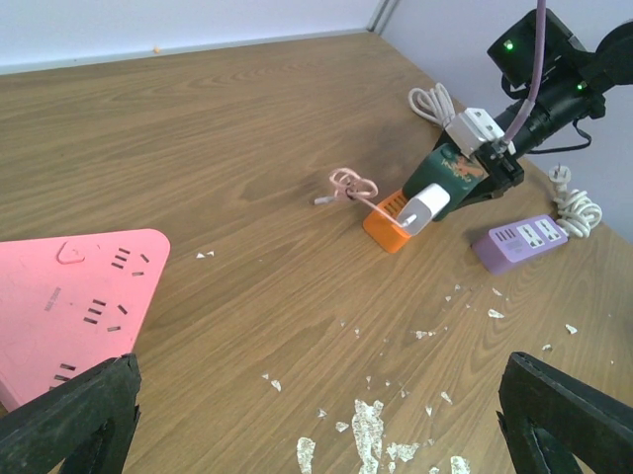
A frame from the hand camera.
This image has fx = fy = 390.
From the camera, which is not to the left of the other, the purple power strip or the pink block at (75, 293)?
the purple power strip

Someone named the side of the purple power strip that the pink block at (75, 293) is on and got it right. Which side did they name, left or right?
left

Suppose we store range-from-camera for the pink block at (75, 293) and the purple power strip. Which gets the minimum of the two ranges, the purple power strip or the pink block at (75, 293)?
the pink block

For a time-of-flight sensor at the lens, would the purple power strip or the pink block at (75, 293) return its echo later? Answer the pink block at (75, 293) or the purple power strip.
the purple power strip

